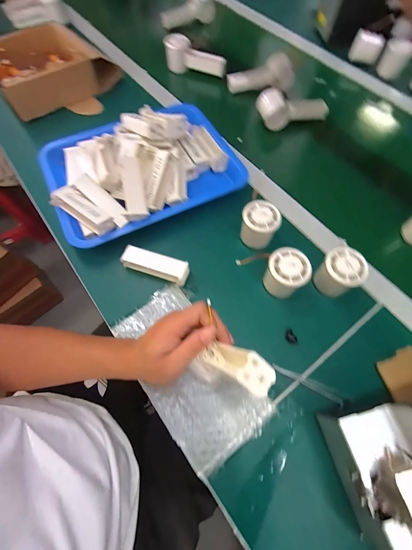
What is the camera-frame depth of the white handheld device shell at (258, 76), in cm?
60.7
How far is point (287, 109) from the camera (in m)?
0.532
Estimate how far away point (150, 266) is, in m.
0.396
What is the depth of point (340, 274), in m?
0.355
